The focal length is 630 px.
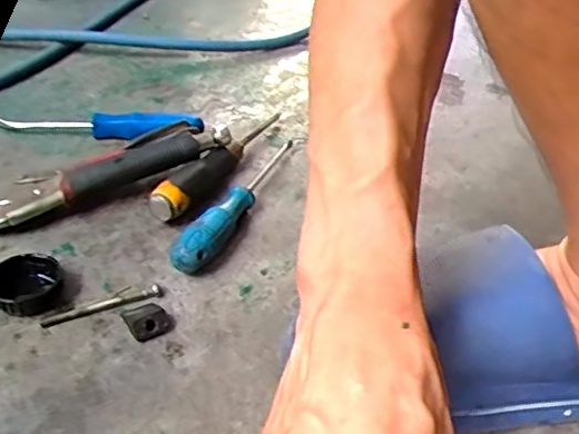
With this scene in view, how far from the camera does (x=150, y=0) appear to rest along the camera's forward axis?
0.89 metres

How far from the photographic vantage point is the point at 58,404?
0.36 m

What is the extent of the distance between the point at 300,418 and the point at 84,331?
0.21m

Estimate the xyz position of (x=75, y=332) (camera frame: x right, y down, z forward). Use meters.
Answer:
(-0.136, 0.073, 0.405)

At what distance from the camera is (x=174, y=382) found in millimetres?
380

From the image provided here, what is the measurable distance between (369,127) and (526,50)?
8.0 cm

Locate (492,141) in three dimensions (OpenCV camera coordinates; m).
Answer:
(0.212, -0.078, 0.644)

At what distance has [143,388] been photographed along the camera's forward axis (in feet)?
1.23

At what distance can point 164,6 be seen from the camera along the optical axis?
891mm

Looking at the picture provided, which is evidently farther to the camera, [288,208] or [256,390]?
[288,208]

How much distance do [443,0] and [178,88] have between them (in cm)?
43.9

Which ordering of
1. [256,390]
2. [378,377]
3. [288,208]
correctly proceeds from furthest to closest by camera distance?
[288,208] → [256,390] → [378,377]

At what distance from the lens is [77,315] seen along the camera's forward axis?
1.362 ft

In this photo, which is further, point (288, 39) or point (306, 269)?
point (288, 39)

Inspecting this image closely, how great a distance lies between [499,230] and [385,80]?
153mm

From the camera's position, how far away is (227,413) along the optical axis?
14.34 inches

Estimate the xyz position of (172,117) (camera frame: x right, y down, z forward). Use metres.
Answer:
(-0.107, -0.091, 0.579)

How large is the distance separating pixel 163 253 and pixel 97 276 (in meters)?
0.05

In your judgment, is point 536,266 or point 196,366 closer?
point 536,266

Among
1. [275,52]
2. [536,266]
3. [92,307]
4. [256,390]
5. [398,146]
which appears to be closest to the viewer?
[398,146]

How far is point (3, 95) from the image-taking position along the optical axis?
63.0cm

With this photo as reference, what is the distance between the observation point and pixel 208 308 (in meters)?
0.43

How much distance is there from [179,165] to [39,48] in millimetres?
308
